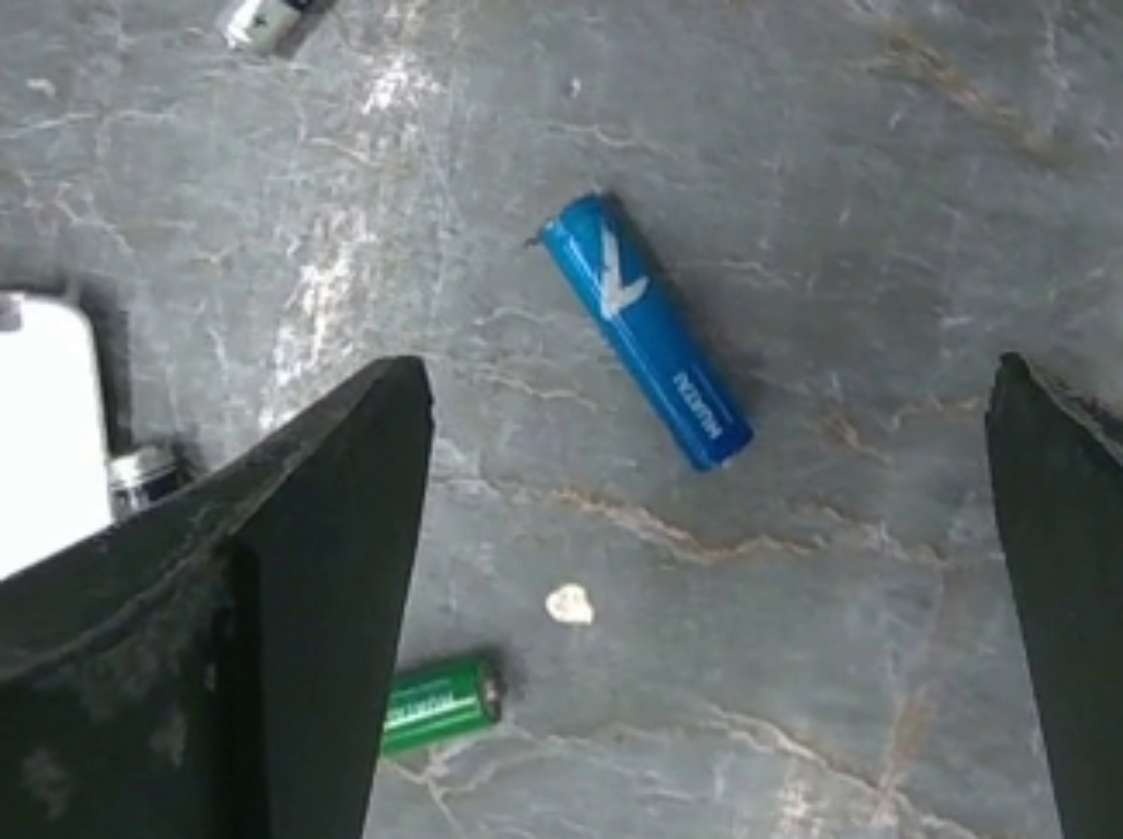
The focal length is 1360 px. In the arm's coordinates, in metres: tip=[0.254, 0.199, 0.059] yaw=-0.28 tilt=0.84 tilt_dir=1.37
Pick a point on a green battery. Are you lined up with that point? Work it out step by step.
Green battery: pixel (440, 702)
Going straight down, the gripper lands at: (731, 330)
Gap right in the picture ≈ -0.043 m
Gap up in the picture ≈ -0.054 m
Picture right, in the arm's axes = (cos(yaw), sin(yaw)) = (cos(-0.28), sin(-0.28)) = (0.961, -0.276)
Picture up, in the arm's axes = (-sin(yaw), cos(yaw)) = (0.276, 0.961)
Move = gap right · picture right + gap up · picture up = -0.043 · (0.961, -0.276) + (-0.054) · (0.276, 0.961) = (-0.056, -0.040) m
New position = tip + move = (0.254, 0.199) + (-0.056, -0.040) = (0.198, 0.159) m
Length of the move = √((-0.056)² + (-0.040)²) = 0.069 m
Lined up (within 0.02 m)? 0.069 ≥ 0.02, so no
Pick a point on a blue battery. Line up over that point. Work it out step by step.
Blue battery: pixel (596, 246)
Going straight down, the gripper lands at: (731, 330)
Gap right in the picture ≈ -0.018 m
Gap up in the picture ≈ 0.013 m
Picture right, in the arm's axes = (cos(yaw), sin(yaw)) = (cos(-0.28), sin(-0.28)) = (0.961, -0.276)
Picture up, in the arm's axes = (-sin(yaw), cos(yaw)) = (0.276, 0.961)
Move = gap right · picture right + gap up · picture up = -0.018 · (0.961, -0.276) + 0.013 · (0.276, 0.961) = (-0.014, 0.017) m
New position = tip + move = (0.254, 0.199) + (-0.014, 0.017) = (0.240, 0.216) m
Length of the move = √((-0.014)² + 0.017²) = 0.022 m
Already lined up (within 0.02 m)? 0.022 ≥ 0.02, so no
